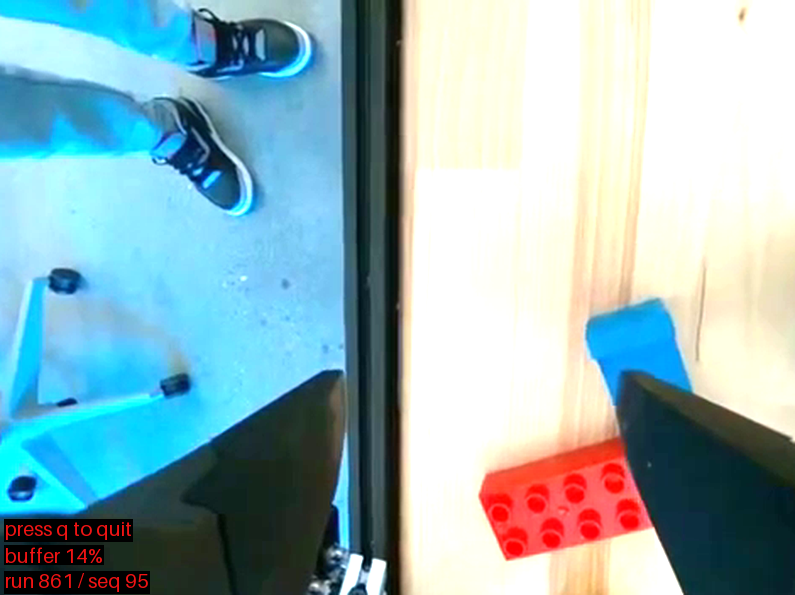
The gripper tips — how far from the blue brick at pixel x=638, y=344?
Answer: about 11.2 centimeters
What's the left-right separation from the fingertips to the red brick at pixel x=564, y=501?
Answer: right by 4.1 centimeters
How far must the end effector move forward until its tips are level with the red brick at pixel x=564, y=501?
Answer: about 8.1 centimeters
